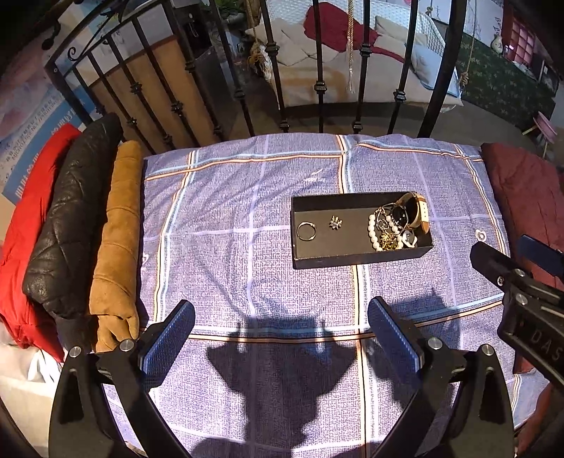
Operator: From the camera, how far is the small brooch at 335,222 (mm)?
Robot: 315 millimeters
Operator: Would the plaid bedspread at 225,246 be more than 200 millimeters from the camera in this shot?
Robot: yes
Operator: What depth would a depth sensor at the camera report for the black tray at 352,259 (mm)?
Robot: 269 millimeters
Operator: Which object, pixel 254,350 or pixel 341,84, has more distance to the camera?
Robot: pixel 341,84
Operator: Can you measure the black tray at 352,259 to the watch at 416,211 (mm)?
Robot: 119 millimeters
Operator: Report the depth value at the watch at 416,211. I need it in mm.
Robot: 265 millimeters
